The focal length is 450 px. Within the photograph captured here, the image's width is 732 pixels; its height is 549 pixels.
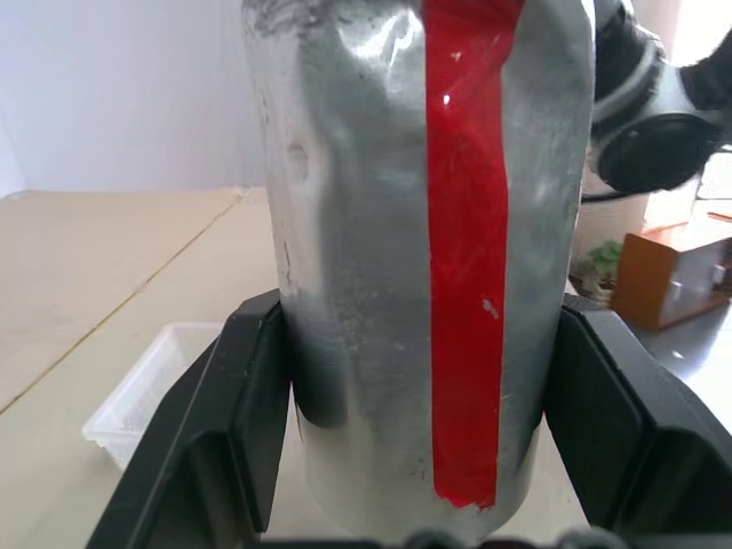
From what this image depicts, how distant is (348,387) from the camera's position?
0.238 ft

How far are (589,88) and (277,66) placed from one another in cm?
4.4

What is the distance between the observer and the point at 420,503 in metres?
0.079

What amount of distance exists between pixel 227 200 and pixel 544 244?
609 mm

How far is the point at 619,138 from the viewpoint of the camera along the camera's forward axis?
0.264 m

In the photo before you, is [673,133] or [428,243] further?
[673,133]

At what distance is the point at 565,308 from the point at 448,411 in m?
0.027

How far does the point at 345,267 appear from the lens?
0.064m

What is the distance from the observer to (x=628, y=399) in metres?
0.061

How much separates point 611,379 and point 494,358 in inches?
0.64

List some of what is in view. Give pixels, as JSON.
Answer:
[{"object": "clear plastic box", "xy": [150, 395]}]

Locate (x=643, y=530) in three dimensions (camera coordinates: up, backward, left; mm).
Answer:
(-36, -63, -39)

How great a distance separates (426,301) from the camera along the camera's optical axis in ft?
0.209

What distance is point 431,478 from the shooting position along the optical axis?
77mm

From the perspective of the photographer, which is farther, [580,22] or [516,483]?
[516,483]

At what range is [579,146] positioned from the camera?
0.066 metres

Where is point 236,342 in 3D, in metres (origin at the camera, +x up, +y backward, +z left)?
(-0.011, -0.073, 0.021)
